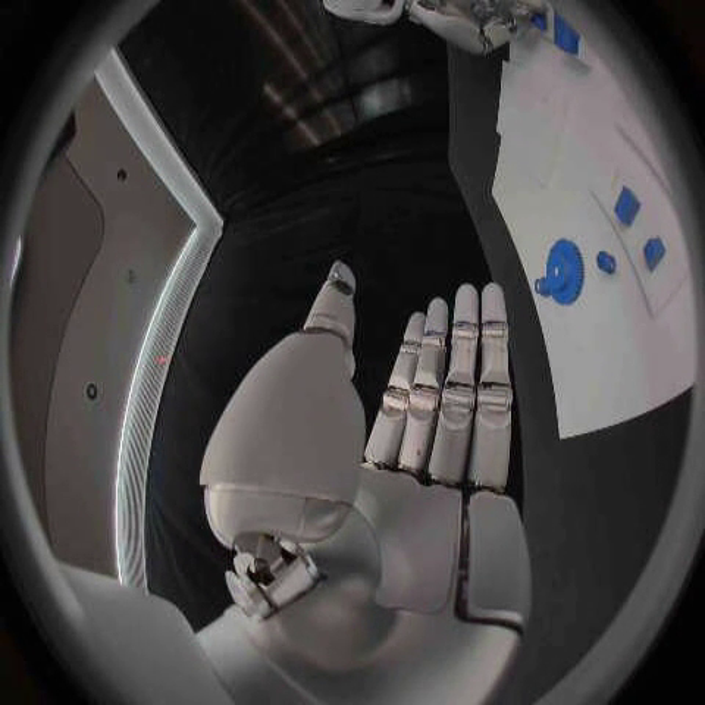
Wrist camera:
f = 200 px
Q1. What is the true 3D distance from the spot at pixel (387, 190) to the spot at pixel (478, 270)?
A) 134.9 cm B) 614.7 cm C) 63.2 cm D) 288.0 cm
A1. C

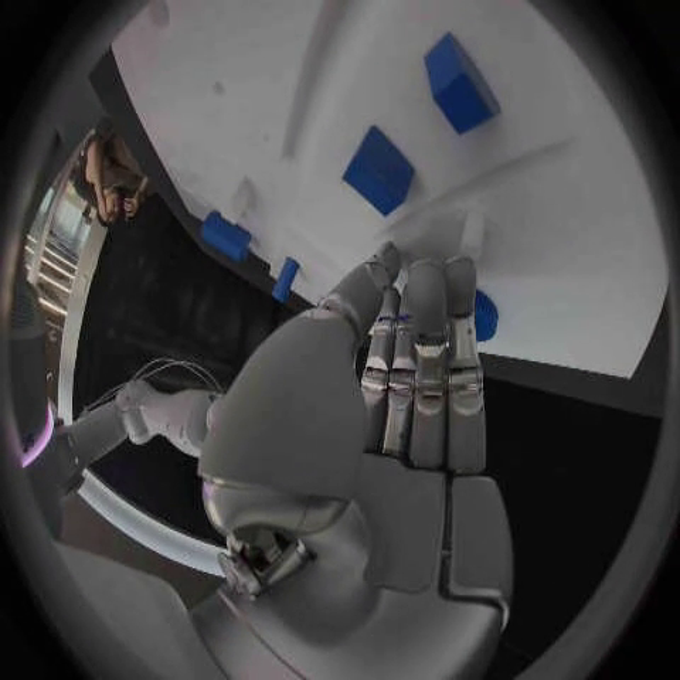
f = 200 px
Q2. What is the true 3D distance from the spot at pixel (264, 136) to the spot at pixel (210, 264)?
A) 71.3 cm B) 36.5 cm C) 271.3 cm D) 139.1 cm
A2. A

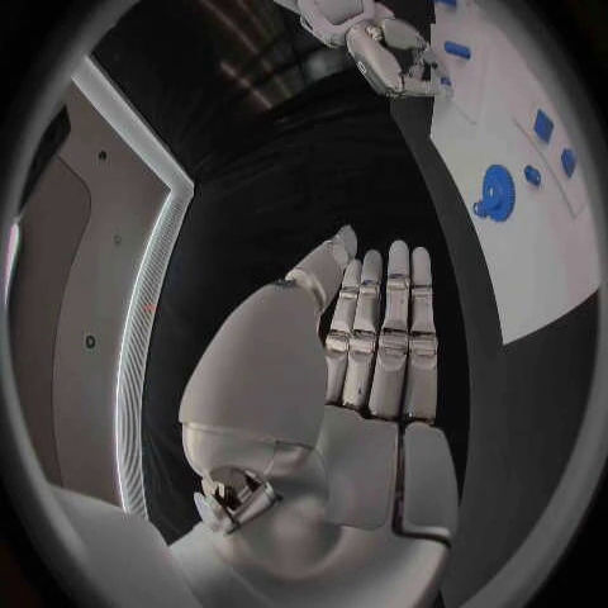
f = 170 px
Q3. What is the true 3D distance from the spot at pixel (171, 255) to the spot at pixel (171, 371)?
A) 195.3 cm B) 96.1 cm C) 806.2 cm D) 396.8 cm
A3. B

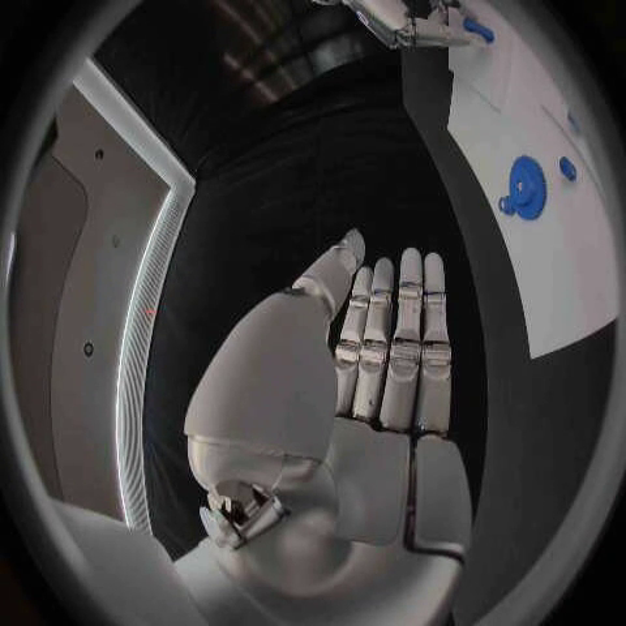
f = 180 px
Q4. What is the true 3D distance from the spot at pixel (281, 124) to the spot at pixel (346, 171)?
A) 21.4 cm B) 39.4 cm C) 72.5 cm
A4. C

